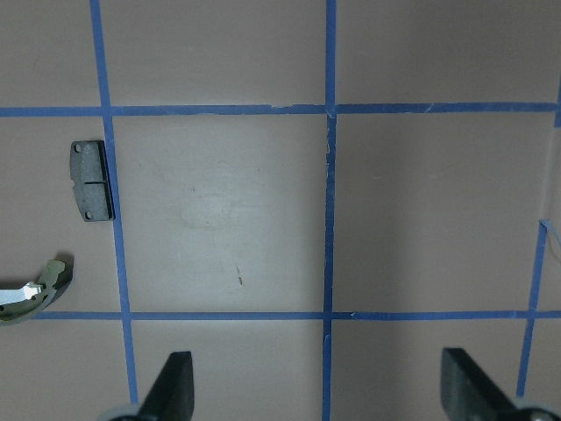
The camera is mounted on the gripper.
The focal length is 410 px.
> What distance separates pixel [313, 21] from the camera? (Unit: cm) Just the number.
41.2
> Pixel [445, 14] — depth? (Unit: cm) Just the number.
41.0
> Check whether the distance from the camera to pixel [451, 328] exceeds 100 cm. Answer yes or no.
No
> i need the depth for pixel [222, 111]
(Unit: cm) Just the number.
43.3
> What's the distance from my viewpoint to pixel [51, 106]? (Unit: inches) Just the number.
17.1
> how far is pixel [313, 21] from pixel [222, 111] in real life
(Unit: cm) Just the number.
13.1
